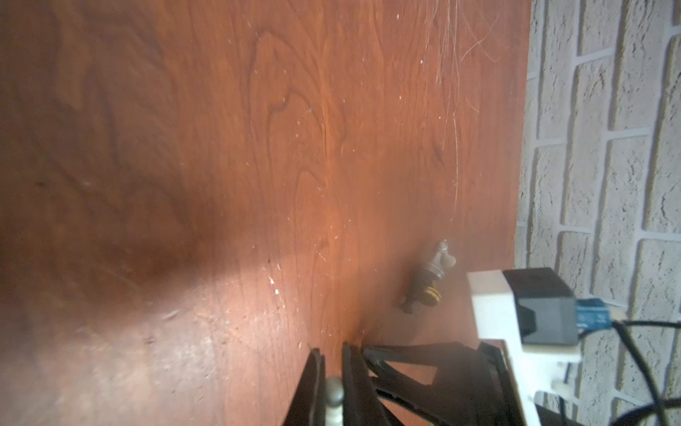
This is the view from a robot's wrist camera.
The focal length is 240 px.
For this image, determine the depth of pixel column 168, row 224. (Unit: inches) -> 5 inches.
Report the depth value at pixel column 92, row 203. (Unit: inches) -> 4 inches.
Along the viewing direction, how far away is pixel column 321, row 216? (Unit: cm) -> 17 centimetres.
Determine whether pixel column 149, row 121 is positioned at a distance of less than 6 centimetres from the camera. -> No.
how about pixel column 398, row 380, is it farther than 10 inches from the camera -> No.
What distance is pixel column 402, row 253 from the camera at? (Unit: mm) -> 232 millimetres.
